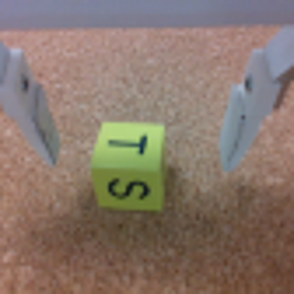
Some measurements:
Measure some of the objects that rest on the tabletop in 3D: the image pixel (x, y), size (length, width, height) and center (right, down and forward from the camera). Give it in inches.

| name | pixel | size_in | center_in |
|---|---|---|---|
| yellow letter cube | [127, 159] | [1.4, 1.3, 1.3] | [-0.3, 0.5, 7.9] |

